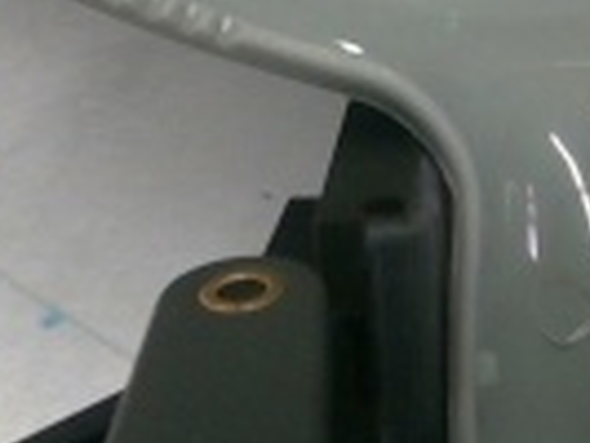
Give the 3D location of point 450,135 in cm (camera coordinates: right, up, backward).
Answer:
(1.5, 0.8, -9.1)

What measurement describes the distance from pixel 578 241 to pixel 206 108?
0.072 meters

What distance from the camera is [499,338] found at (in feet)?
0.288

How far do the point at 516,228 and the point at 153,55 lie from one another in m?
0.075

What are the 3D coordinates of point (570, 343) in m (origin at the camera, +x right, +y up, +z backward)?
(0.025, -0.011, -0.086)

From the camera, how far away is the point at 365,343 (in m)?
0.083

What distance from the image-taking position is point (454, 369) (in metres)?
0.087

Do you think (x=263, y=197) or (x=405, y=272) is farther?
(x=263, y=197)

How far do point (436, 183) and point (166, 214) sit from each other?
0.062 metres

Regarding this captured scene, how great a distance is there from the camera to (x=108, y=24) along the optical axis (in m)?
0.150

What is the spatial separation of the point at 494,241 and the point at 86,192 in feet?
0.232

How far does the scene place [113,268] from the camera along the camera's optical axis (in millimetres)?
141

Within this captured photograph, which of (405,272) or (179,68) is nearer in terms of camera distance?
(405,272)

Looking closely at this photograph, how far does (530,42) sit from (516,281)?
0.030 metres

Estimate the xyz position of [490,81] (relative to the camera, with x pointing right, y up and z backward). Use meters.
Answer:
(0.020, 0.015, -0.099)

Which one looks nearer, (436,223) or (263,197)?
(436,223)

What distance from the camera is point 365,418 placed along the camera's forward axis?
0.086 meters

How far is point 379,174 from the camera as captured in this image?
0.291ft

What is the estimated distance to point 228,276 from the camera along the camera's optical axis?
8.4 centimetres

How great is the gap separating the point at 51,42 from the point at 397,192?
0.079 metres

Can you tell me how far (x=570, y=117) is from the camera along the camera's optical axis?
95 millimetres
